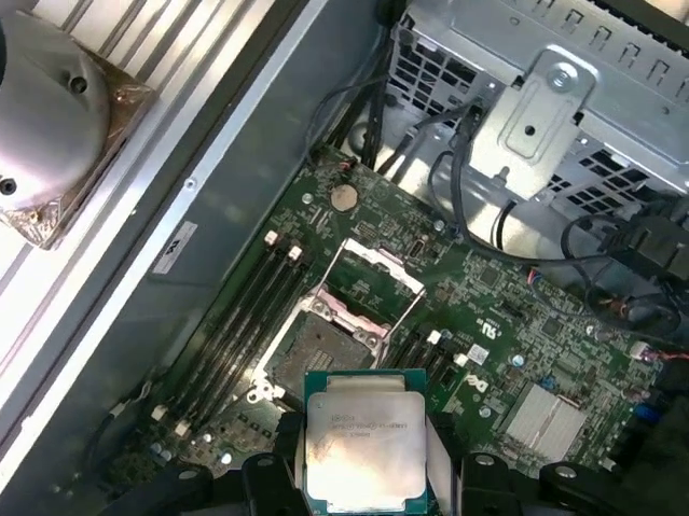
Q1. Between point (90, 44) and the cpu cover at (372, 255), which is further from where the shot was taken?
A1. point (90, 44)

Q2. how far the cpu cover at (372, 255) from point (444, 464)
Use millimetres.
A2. 199 millimetres

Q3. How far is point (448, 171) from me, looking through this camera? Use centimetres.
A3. 33.9 centimetres

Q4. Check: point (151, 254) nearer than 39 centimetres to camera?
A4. yes

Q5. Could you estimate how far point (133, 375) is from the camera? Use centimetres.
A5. 26.6 centimetres

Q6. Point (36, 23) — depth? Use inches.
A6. 12.6 inches

